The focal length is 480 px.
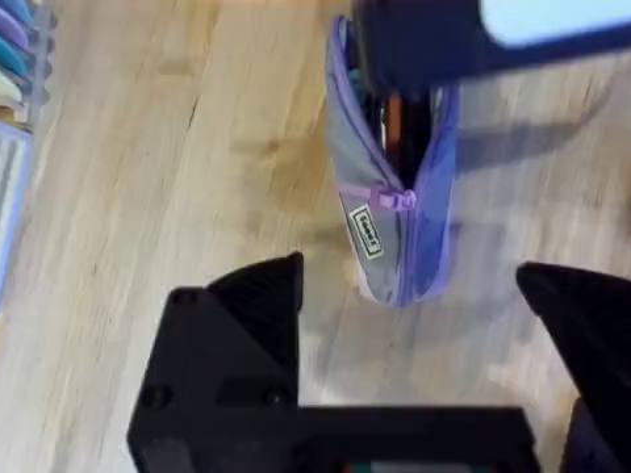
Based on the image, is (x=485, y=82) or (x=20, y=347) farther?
(x=20, y=347)

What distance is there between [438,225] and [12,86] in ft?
1.301

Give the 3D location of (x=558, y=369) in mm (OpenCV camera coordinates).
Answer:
(195, 107, 389)

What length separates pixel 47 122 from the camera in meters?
0.474

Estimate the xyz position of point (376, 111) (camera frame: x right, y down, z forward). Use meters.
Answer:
(0.049, -0.102, 0.390)

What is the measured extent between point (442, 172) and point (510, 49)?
0.678ft

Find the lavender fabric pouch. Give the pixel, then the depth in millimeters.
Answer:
[393, 184], 326 millimeters

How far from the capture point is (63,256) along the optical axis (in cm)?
45.8

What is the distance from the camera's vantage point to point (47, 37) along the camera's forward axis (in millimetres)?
482

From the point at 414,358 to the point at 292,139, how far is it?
0.721 ft

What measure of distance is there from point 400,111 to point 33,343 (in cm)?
40.2

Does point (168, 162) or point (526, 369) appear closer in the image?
point (526, 369)

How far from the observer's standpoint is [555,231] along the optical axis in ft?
1.309

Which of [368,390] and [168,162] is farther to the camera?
[168,162]

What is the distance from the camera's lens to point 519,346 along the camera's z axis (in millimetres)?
394

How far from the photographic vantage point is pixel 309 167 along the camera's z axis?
17.02 inches

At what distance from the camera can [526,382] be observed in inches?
15.40

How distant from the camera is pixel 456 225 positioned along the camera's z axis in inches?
16.15
